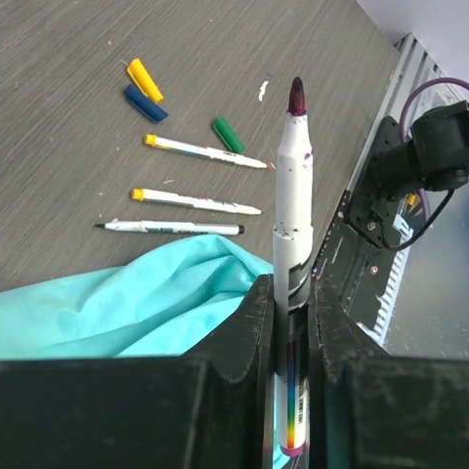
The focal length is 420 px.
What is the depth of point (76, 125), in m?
0.346
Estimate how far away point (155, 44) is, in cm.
41.0
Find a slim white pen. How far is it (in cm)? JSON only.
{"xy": [143, 194], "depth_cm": 36.0}
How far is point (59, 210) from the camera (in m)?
0.324
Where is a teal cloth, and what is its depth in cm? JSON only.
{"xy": [137, 310], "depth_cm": 32.3}
